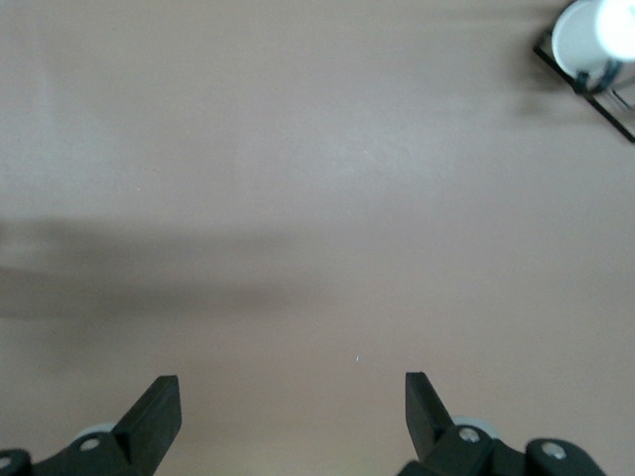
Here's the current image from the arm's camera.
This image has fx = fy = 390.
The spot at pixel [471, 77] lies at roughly 570 mm from the camera.
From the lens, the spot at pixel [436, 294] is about 616 mm away.
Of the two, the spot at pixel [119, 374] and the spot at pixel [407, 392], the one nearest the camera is the spot at pixel [407, 392].
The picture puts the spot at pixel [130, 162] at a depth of 581 mm.
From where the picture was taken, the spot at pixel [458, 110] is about 576 mm away.
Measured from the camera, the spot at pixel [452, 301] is 619 mm away.
